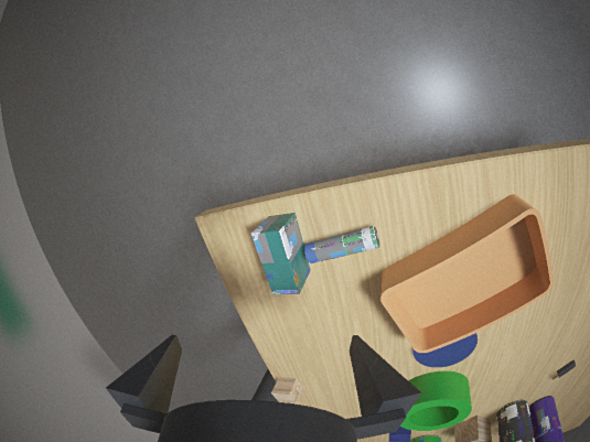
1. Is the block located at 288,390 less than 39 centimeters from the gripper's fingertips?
Yep.
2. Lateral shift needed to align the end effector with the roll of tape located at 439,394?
21.7 centimeters to the right.
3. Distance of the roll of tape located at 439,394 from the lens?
Roughly 23.8 centimeters.
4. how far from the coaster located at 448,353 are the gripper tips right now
Roughly 26.8 centimeters.
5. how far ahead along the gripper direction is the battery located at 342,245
Roughly 10.4 centimeters.
